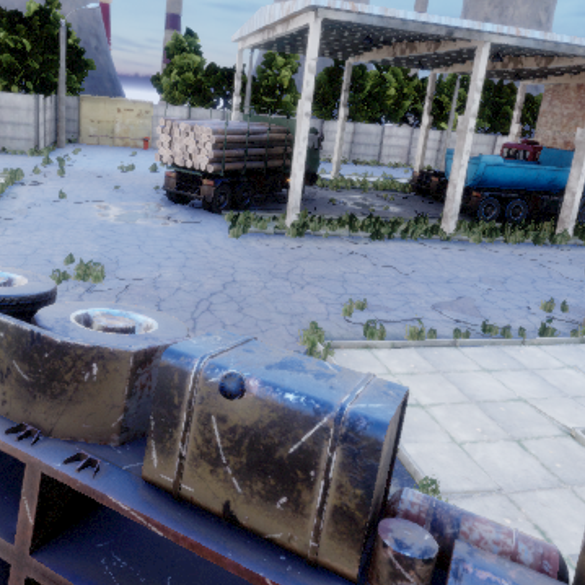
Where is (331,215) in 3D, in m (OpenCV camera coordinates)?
(1.65, -3.44, 22.65)

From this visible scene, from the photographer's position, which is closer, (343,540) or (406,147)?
(343,540)

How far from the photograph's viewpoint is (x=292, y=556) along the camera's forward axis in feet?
10.1

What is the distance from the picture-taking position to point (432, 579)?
2.94m

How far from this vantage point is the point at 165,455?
10.7ft

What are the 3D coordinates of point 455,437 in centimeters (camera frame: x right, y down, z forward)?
(240, 210, 839)

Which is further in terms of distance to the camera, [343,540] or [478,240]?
[478,240]

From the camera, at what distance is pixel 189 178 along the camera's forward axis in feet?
67.9

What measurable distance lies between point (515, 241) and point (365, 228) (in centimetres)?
646

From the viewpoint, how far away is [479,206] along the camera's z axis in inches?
1000

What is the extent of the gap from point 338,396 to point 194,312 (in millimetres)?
8806

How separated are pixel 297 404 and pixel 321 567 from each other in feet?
2.89

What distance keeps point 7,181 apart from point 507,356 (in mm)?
20700

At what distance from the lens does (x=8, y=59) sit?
31245 millimetres

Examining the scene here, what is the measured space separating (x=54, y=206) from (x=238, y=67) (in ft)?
51.3

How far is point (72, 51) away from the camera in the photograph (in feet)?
118

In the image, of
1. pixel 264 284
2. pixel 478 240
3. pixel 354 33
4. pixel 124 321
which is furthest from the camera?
pixel 354 33

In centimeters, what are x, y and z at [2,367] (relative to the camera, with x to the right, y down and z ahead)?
(-212, 53, 374)

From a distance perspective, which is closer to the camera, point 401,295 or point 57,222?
point 401,295

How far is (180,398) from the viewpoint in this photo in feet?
10.4

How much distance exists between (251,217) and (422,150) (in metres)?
19.4

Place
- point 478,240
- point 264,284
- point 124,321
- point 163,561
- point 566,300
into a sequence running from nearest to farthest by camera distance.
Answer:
point 163,561 → point 124,321 → point 264,284 → point 566,300 → point 478,240

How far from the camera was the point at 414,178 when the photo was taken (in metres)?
32.1
